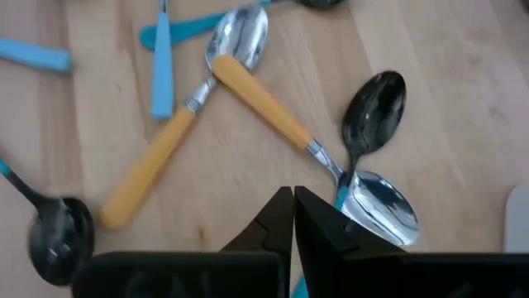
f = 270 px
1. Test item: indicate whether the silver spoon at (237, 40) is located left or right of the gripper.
Left, that's it.
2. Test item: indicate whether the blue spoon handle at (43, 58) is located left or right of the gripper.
Left, that's it.
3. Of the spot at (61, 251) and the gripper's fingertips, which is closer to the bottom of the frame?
The spot at (61, 251) is nearer the bottom of the frame than the gripper's fingertips.
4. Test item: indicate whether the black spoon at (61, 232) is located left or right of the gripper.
Left, that's it.
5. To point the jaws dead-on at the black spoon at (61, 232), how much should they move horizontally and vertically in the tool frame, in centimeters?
To center the black spoon at (61, 232) on the tool axis, the gripper moves 13.3 centimeters left and 4.6 centimeters down.
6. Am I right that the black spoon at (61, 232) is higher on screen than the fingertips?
No.
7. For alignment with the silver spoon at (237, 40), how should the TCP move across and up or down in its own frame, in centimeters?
The gripper should go 3.3 centimeters left and 6.2 centimeters up.
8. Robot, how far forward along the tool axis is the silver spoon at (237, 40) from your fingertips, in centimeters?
11.9 centimeters or so.
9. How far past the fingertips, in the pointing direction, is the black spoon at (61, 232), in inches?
Approx. 1.4 inches.
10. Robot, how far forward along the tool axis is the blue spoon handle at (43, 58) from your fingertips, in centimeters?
Around 10.7 centimeters forward.
